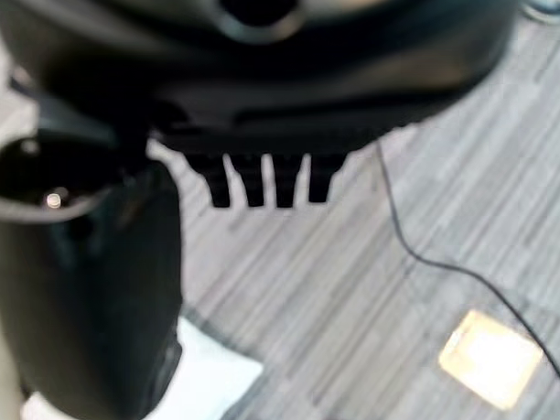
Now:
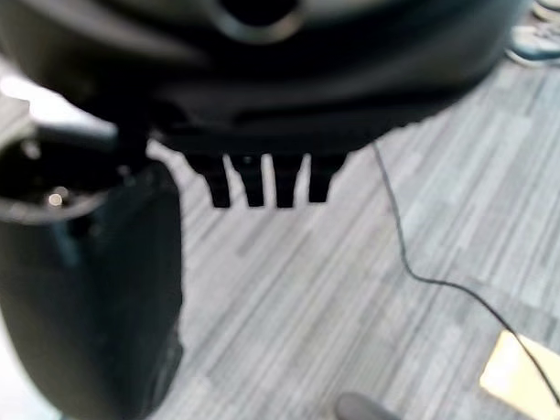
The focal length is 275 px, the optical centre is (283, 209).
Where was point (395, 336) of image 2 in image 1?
[365, 308]
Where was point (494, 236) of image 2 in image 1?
[478, 214]
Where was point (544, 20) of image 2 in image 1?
out of view
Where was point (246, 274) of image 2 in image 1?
[238, 247]
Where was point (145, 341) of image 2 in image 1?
on the gripper
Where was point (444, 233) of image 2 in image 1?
[426, 211]
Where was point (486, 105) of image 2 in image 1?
hidden
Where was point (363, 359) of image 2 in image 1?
[333, 327]
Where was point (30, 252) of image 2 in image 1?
on the gripper
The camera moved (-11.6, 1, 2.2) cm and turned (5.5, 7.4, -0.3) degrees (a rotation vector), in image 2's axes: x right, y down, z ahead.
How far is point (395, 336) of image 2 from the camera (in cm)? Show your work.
Same point in image 1: (365, 308)
Lens distortion: small
With the camera's turn undone = (365, 308) rotated by (-5.5, -7.4, 0.3) degrees = (329, 336)
Shift in x = 329 - 395 = -66 px
Pixels from centre = 329 - 283 = 46 px
Depth = (focal length · move right - pixels from centre · move ahead) / shift = (275 · (-11.6) - 46 · 2.2) / (-66) = (-3190 - 101.2) / (-66) = -3291.2 / (-66) = 49.9 cm
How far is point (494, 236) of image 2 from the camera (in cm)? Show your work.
Same point in image 1: (478, 214)
Lens distortion: small
With the camera's turn undone = (478, 214) rotated by (-5.5, -7.4, 0.3) degrees = (430, 240)
Shift in x = 430 - 494 = -64 px
Pixels from centre = 430 - 283 = 147 px
Depth = (focal length · move right - pixels from centre · move ahead) / shift = (275 · (-11.6) - 147 · 2.2) / (-64) = (-3190 - 323.4) / (-64) = -3513.4 / (-64) = 54.9 cm
